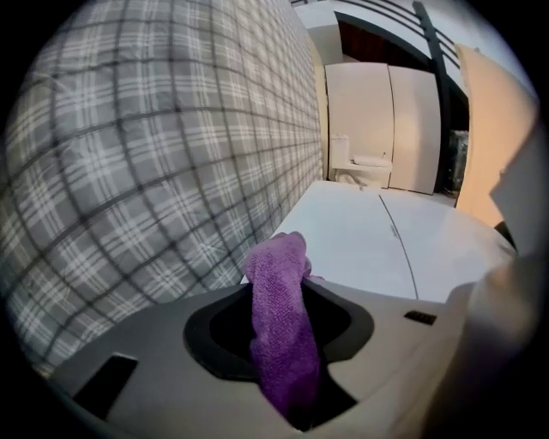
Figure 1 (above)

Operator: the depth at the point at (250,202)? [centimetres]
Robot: The distance from the camera to the point at (250,202) is 26.6 cm.
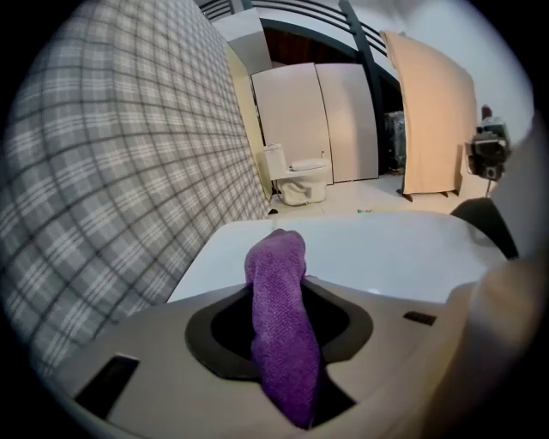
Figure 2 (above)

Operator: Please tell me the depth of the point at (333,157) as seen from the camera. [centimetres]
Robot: From the look of it, the point at (333,157) is 158.7 cm from the camera.
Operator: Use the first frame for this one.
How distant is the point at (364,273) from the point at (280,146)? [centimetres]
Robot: Taking depth into account, the point at (280,146) and the point at (364,273) are 37.9 cm apart.
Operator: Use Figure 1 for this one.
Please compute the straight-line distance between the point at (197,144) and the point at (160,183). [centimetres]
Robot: A string stretched from the point at (197,144) to the point at (160,183) would measure 7.5 cm.
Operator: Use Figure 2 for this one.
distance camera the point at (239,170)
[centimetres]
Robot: Seen from the camera, the point at (239,170) lies at a depth of 73.4 cm.
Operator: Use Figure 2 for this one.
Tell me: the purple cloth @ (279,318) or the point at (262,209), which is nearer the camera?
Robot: Of the purple cloth @ (279,318) and the point at (262,209), the one in front from the camera's view is the purple cloth @ (279,318).
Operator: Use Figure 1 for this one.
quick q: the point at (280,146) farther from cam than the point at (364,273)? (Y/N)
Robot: Y
